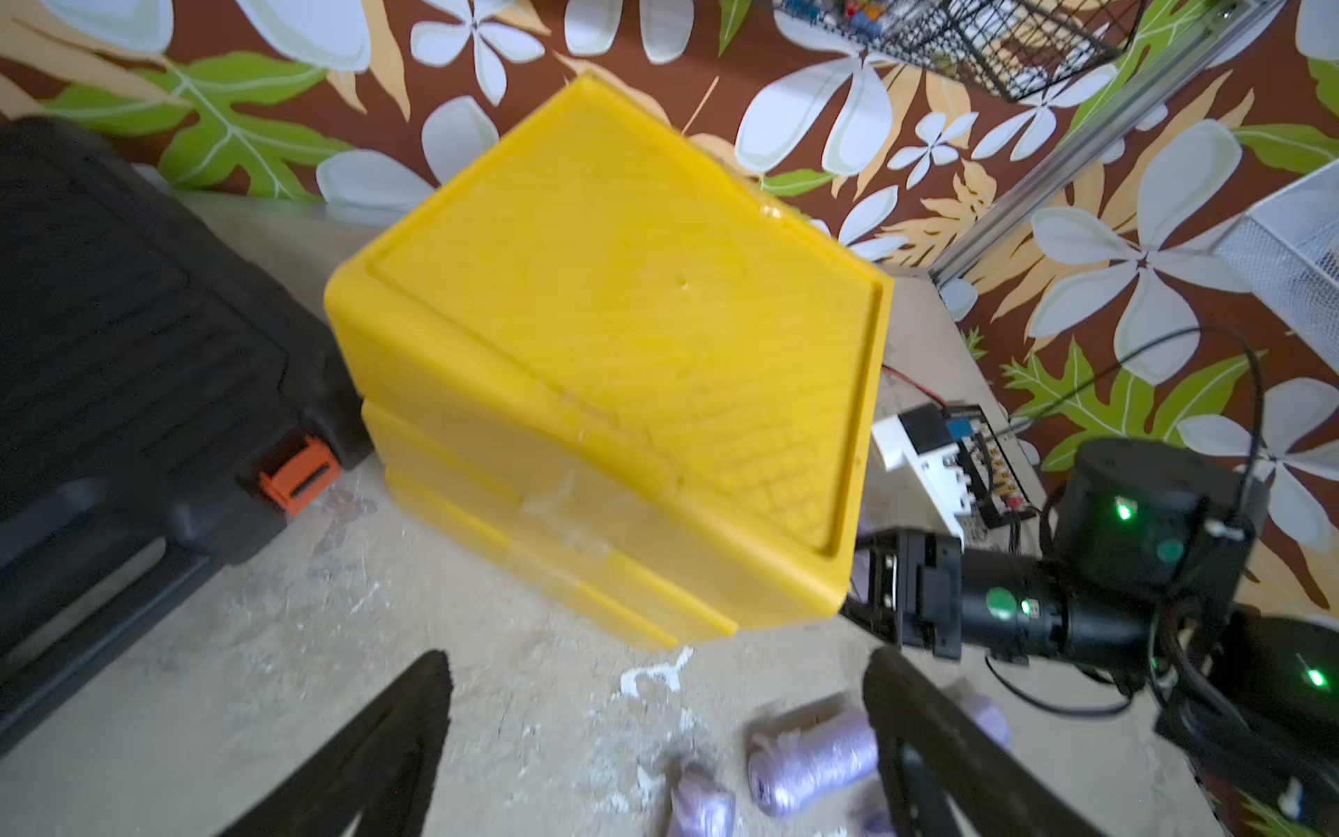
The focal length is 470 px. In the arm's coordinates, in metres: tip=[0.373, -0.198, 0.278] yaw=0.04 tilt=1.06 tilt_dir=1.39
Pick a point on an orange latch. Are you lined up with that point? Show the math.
Orange latch: at (309, 472)
Where the gripper would land if lowered vertically: (521, 704)
Offset right in the picture ≈ -0.143 m
Offset up in the picture ≈ 0.109 m
Picture right, in the arm's axes = (cos(yaw), sin(yaw)) = (cos(0.04), sin(0.04)) = (0.999, 0.040)
Picture up, in the arm's axes = (-sin(yaw), cos(yaw)) = (-0.040, 0.999)
Move = offset right × picture right + offset up × picture up = -0.143 × (0.999, 0.040) + 0.109 × (-0.040, 0.999) = (-0.147, 0.103) m
New position = tip + move = (0.373, -0.198) + (-0.147, 0.103) = (0.226, -0.095) m
Distance to move = √((-0.147)² + 0.103²) = 0.179 m
Lined up (within 0.02 m)? 0.179 ≥ 0.02, so no
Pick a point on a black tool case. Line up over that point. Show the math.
Black tool case: at (174, 379)
Where the gripper would land if lowered vertically: (521, 704)
Offset right in the picture ≈ -0.210 m
Offset up in the picture ≈ 0.138 m
Picture right, in the arm's axes = (cos(yaw), sin(yaw)) = (cos(0.04), sin(0.04)) = (0.999, 0.040)
Picture up, in the arm's axes = (-sin(yaw), cos(yaw)) = (-0.040, 0.999)
Move = offset right × picture right + offset up × picture up = -0.210 × (0.999, 0.040) + 0.138 × (-0.040, 0.999) = (-0.215, 0.129) m
New position = tip + move = (0.373, -0.198) + (-0.215, 0.129) = (0.158, -0.069) m
Distance to move = √((-0.215)² + 0.129²) = 0.251 m
Lined up already (within 0.02 m)? 0.251 ≥ 0.02, so no
